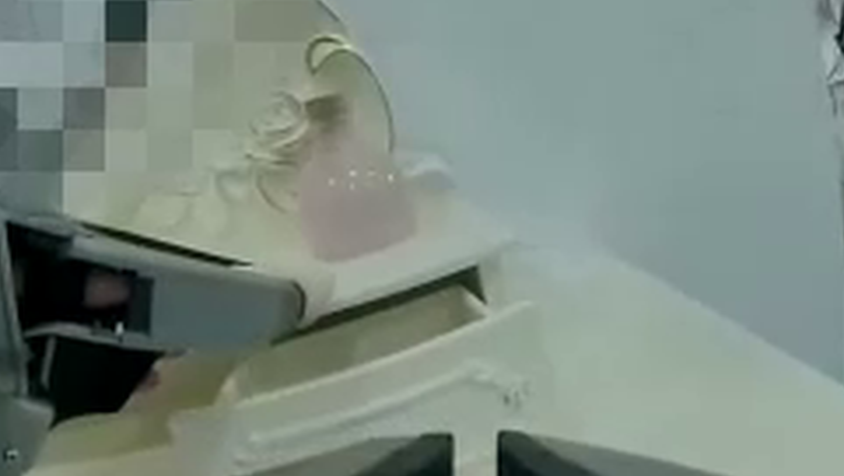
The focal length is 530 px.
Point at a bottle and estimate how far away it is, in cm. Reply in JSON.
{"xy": [355, 204], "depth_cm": 32.8}
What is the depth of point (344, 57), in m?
0.383
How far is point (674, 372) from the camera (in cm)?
27.3
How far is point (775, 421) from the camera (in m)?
0.211
